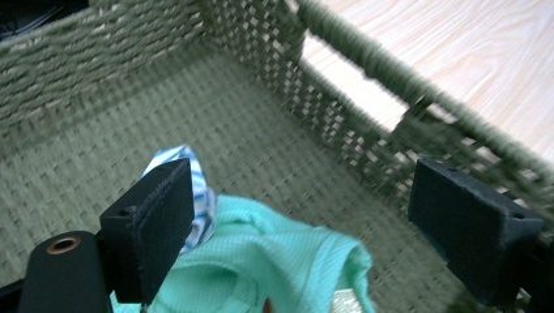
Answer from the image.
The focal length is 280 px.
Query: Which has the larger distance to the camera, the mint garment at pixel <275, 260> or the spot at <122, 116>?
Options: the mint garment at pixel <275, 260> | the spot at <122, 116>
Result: the spot at <122, 116>
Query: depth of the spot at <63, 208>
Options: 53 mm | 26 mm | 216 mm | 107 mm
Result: 216 mm
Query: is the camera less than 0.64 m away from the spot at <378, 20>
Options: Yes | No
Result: Yes
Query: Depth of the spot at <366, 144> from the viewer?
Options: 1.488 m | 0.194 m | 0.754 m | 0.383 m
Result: 0.194 m
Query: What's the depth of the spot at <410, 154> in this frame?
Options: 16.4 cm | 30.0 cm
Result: 16.4 cm
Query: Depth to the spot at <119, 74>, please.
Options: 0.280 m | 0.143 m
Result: 0.280 m
